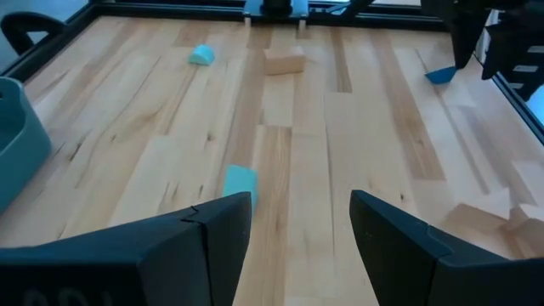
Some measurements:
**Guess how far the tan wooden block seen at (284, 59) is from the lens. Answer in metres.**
About 0.423 m.

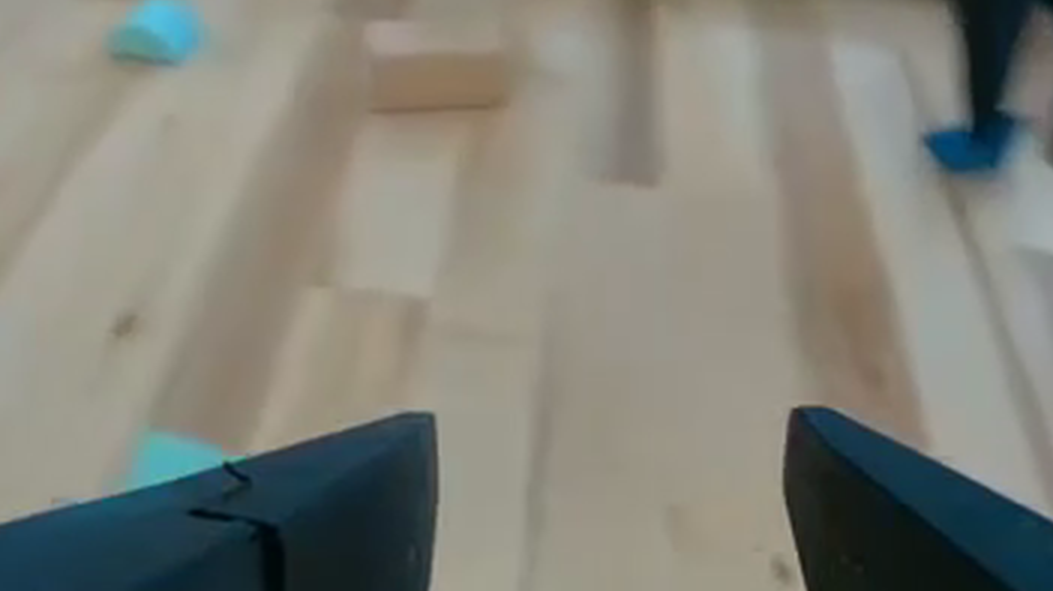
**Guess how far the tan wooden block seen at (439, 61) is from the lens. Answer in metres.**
About 0.433 m.

